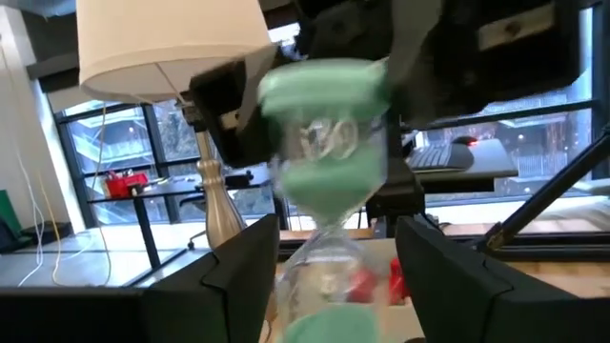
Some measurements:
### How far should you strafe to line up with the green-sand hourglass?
6 millimetres to the left

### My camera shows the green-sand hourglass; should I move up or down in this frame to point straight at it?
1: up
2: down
1: up

